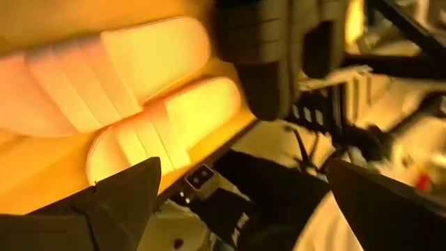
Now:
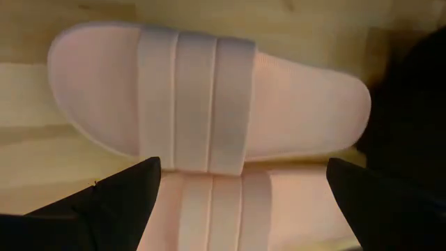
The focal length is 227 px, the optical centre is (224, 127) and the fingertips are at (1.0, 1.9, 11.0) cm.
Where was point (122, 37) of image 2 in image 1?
[13, 66]
